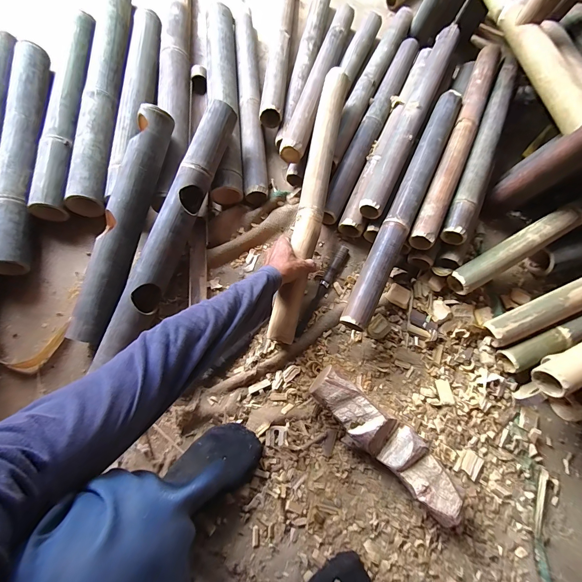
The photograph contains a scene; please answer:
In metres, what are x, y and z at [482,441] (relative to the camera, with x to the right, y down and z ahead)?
(0.381, 0.300, 0.600)

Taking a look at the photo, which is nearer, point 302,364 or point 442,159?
point 302,364

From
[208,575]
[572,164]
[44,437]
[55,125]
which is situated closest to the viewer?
[44,437]

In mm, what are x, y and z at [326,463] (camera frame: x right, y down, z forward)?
(68, 328, 573)

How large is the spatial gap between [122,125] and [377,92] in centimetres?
66.1

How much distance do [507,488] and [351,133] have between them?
0.840 meters

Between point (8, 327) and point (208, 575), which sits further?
point (8, 327)

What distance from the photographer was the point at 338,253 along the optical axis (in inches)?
27.17

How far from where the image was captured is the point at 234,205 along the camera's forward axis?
721 millimetres

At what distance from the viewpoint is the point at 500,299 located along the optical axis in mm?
701

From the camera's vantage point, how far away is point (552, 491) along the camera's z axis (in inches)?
22.93

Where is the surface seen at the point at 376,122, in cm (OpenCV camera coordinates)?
(22.1, -43.8, 78.2)

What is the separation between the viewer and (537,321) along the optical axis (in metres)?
0.605

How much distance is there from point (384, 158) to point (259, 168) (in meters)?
0.288

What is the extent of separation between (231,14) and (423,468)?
1.218m

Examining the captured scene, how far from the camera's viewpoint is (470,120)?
2.359ft

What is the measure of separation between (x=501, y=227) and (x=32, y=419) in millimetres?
937

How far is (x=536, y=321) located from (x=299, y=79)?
79.5 cm

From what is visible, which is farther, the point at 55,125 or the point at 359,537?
the point at 55,125

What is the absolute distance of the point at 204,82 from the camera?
0.807 meters

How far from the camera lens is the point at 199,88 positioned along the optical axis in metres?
0.811

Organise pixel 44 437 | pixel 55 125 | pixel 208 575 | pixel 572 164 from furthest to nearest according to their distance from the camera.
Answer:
pixel 55 125 → pixel 572 164 → pixel 208 575 → pixel 44 437

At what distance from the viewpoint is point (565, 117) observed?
585mm
